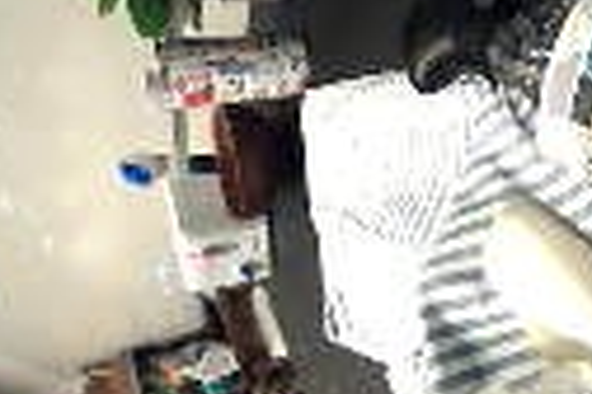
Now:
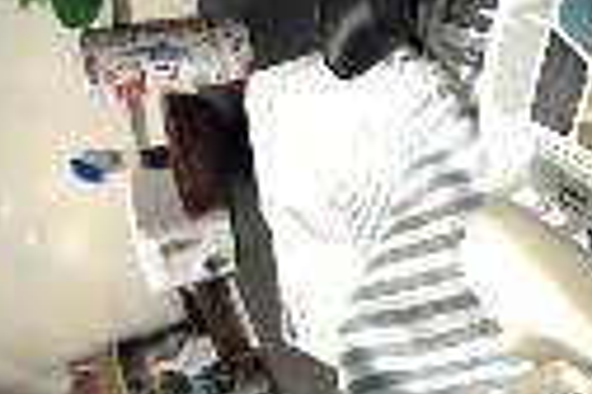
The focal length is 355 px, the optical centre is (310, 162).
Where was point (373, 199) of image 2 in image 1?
[432, 202]
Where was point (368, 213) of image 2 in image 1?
[426, 215]
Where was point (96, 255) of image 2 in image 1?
[125, 259]
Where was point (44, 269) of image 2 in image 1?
[73, 270]
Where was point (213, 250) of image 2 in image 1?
[251, 256]
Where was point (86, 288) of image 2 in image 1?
[112, 291]
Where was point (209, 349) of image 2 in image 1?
[228, 359]
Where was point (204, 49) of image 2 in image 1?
[267, 65]
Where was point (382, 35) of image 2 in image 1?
[457, 63]
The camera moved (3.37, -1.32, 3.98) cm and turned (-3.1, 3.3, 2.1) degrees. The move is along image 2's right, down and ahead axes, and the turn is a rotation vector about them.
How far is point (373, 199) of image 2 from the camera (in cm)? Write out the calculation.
Same point in image 1: (432, 202)
Lens distortion: small
With the camera's turn undone = (432, 202) rotated by (3.1, -3.3, -2.1) degrees = (410, 178)
Shift in x = 410 - 373 = 37 px
Pixels from centre = 410 - 310 = 100 px
Depth = (focal length × move right - pixels from centre × move ahead) / shift = (355 × 3.37 - 100 × 3.98) / 37 = (1196.35 - 398) / 37 = 798.35 / 37 = 21.6 cm
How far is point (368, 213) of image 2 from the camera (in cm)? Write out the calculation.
Same point in image 1: (426, 215)
Lens distortion: small
With the camera's turn undone = (426, 215) rotated by (3.1, -3.3, -2.1) degrees = (405, 191)
Shift in x = 405 - 368 = 37 px
Pixels from centre = 405 - 310 = 95 px
Depth = (focal length × move right - pixels from centre × move ahead) / shift = (355 × 3.37 - 95 × 3.98) / 37 = (1196.35 - 378.1) / 37 = 818.25 / 37 = 22.1 cm
